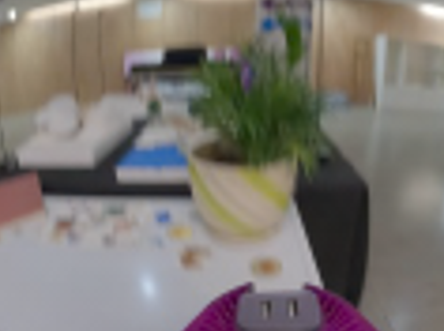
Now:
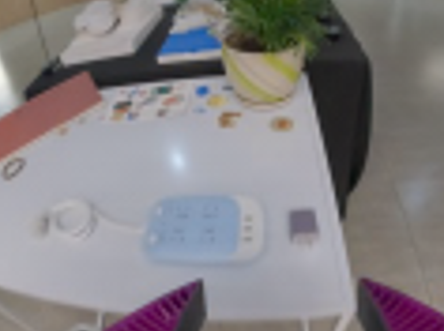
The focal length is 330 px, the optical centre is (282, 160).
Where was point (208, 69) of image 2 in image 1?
[172, 190]
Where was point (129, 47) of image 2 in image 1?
[89, 156]
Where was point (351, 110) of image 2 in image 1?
[345, 244]
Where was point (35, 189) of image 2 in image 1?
out of view
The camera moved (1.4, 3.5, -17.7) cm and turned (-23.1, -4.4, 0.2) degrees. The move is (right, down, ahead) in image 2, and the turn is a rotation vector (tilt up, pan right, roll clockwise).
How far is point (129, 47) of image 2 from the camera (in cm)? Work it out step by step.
Same point in image 1: (89, 156)
Lens distortion: too large to triangulate
Depth ≈ 103.4 cm
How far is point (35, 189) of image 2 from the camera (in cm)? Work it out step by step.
Same point in image 1: out of view, so can't triangulate
Depth ≈ 54.3 cm
